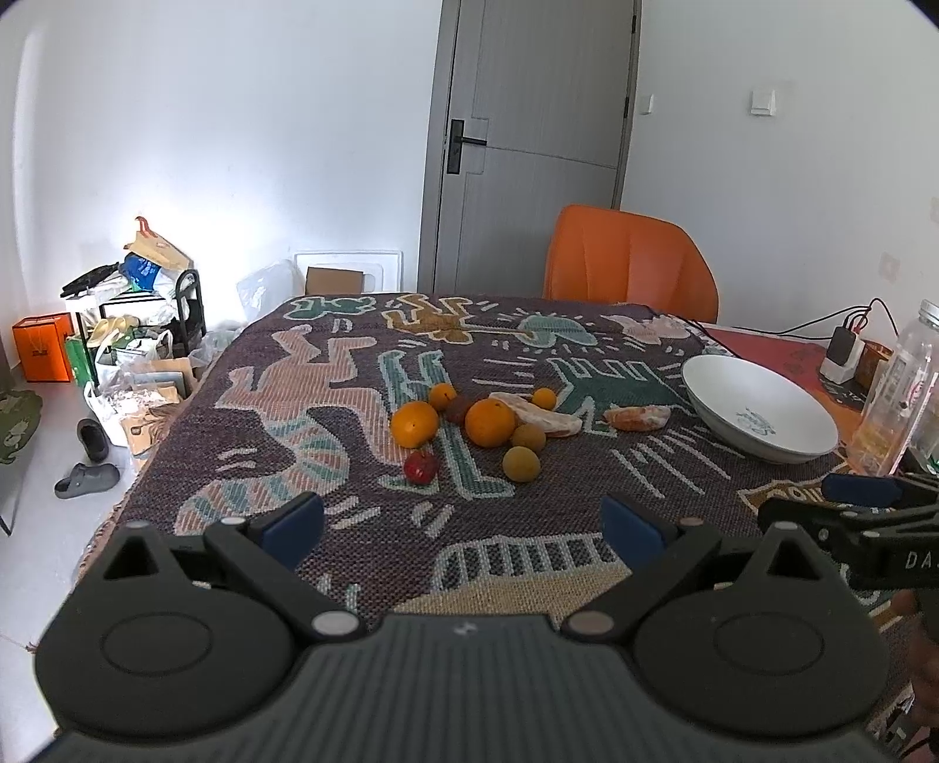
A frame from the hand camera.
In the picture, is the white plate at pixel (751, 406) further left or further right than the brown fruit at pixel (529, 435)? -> right
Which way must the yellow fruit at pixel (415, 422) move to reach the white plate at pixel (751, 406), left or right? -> right
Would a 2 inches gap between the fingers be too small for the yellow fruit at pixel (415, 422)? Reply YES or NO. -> NO
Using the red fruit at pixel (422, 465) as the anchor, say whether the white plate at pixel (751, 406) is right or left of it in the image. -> right
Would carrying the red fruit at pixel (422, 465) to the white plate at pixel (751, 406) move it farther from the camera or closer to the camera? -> farther
